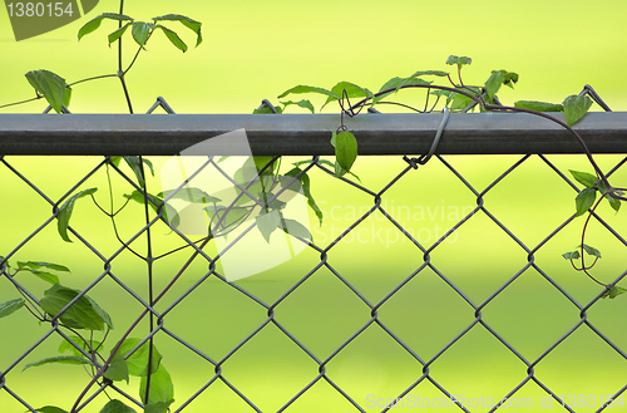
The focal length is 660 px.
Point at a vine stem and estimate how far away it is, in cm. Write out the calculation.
Position in the image: (498, 109)
Endpoints: (358, 102), (606, 177)
Apparent size = √((606 - 358)² + (177 - 102)²) = 259 px
True size ≈ 19.1 cm
Depth = focal length × true size / apparent size = 660 × 19.1 / 259 = 48.7 cm
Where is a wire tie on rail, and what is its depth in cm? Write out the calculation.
Position in the image: (433, 144)
Endpoints: (414, 168), (449, 112)
Apparent size = √((449 - 414)² + (168 - 112)²) = 66 px
True size ≈ 4.9 cm
Depth = focal length × true size / apparent size = 660 × 4.9 / 66 = 49.0 cm
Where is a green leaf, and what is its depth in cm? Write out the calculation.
Position in the image: (60, 360)
Endpoints: (24, 367), (90, 360)
Apparent size = √((90 - 24)² + (367 - 360)²) = 66 px
True size ≈ 5.2 cm
Depth = focal length × true size / apparent size = 660 × 5.2 / 66 = 52.0 cm
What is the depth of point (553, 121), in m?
0.470
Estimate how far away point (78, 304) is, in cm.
51.9
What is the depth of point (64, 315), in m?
0.522
